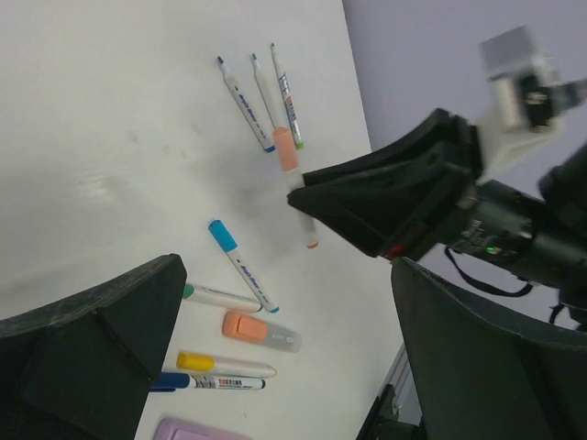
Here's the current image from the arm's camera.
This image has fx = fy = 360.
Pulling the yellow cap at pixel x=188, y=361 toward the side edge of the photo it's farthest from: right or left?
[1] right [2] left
1
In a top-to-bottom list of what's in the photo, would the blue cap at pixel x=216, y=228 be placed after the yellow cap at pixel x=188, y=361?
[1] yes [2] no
2
